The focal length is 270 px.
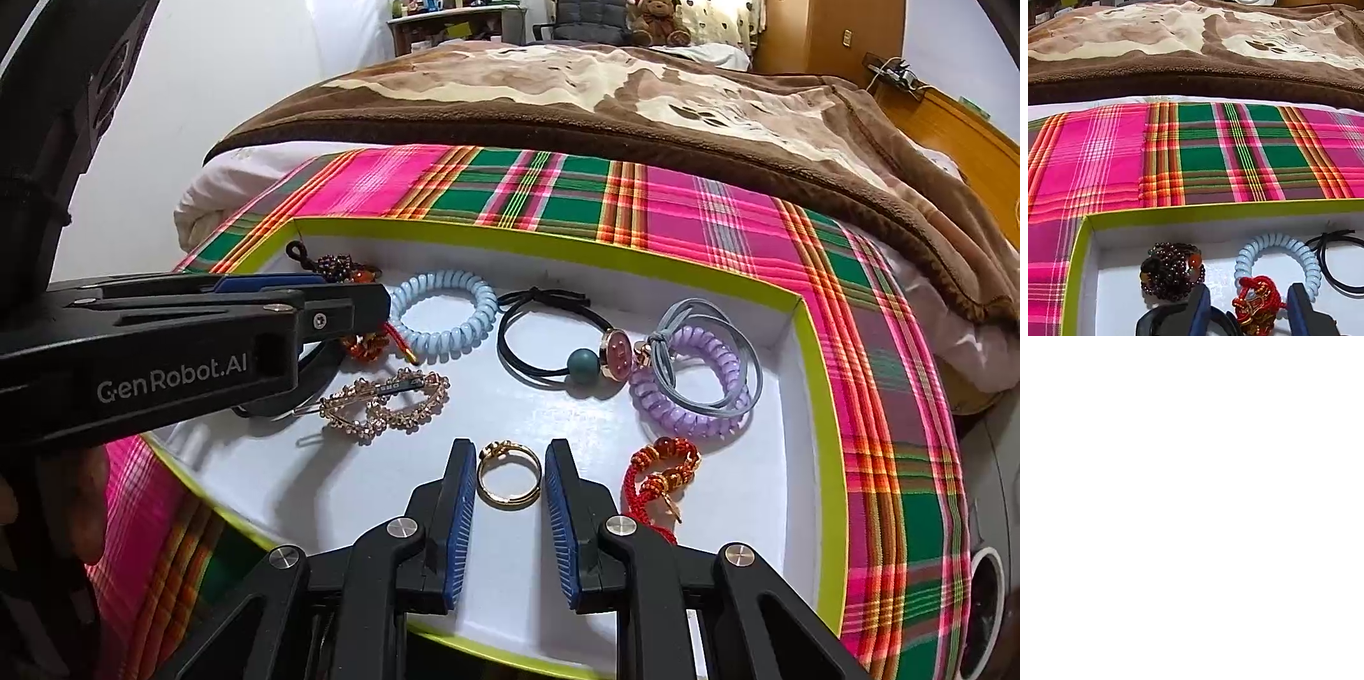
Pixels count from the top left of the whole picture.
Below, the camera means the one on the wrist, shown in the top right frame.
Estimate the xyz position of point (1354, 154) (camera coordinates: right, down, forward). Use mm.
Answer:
(164, -20, 250)

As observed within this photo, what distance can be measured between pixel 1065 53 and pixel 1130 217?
0.634 m

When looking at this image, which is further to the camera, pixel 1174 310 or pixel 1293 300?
pixel 1174 310

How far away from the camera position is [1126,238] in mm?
153

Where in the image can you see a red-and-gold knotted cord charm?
(1255, 306)

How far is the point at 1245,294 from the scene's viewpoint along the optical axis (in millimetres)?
120

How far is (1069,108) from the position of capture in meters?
0.387

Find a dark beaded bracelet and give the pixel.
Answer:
(1170, 271)

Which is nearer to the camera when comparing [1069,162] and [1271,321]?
[1271,321]

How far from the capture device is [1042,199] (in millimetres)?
195

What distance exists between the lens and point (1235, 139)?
9.94 inches

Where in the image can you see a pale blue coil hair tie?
(1278,260)

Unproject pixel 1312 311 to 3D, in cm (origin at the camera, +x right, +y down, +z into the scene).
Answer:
(4.2, 5.2, 8.3)

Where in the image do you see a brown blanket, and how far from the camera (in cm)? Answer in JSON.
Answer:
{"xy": [1186, 47], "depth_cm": 64.6}

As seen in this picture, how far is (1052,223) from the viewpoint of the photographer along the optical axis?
0.178m

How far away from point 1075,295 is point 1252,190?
146 millimetres

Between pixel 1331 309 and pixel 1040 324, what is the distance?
0.177m

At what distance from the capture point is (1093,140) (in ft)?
0.821

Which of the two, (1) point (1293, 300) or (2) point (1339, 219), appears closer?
(1) point (1293, 300)

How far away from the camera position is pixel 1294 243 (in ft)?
0.515

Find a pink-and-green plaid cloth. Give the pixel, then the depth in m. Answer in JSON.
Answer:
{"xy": [1207, 157], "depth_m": 0.232}

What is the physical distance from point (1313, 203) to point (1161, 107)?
0.639 ft
